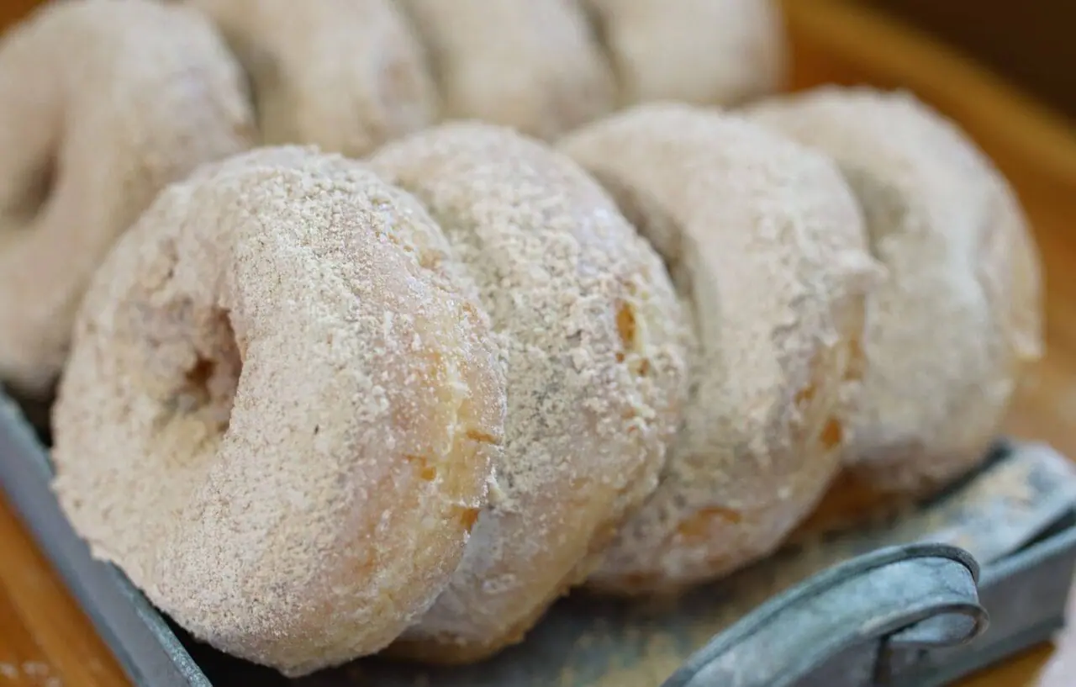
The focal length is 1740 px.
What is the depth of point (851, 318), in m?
0.311
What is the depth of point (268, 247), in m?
0.276
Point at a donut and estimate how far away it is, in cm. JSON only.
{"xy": [556, 372], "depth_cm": 28.2}
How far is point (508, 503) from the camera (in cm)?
28.0
